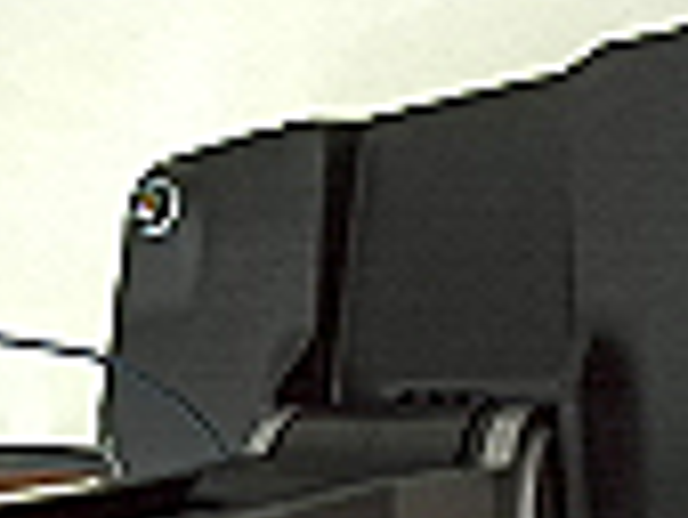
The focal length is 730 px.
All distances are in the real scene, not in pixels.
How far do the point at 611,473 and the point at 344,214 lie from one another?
0.28 meters

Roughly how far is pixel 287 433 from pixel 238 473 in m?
0.09

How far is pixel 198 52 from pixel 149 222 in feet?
1.51

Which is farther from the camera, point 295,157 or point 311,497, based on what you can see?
point 295,157

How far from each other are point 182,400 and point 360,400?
5.89 inches

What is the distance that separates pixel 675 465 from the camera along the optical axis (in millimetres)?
389

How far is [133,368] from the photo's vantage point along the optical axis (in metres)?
0.60

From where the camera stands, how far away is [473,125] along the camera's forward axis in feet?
1.86

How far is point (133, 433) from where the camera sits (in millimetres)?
625

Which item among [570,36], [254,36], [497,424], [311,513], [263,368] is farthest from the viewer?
[254,36]

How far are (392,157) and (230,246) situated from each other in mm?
153

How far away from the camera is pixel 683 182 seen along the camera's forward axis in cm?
42.6

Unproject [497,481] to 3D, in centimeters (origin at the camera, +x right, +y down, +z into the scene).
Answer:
(7.4, 10.7, 34.9)

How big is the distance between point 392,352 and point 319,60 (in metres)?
0.52

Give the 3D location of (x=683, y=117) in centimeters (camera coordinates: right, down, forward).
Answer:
(20.3, -8.5, 43.4)

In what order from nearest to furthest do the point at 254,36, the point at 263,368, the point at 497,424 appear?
the point at 497,424, the point at 263,368, the point at 254,36

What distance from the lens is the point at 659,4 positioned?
28.58 inches

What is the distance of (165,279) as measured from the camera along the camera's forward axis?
2.106ft

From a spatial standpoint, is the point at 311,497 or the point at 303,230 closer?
the point at 311,497

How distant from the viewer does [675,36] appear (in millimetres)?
445

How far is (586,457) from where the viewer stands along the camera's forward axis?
1.291ft

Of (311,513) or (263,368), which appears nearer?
(311,513)

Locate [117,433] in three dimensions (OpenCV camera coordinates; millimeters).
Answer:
(-196, 151, 633)
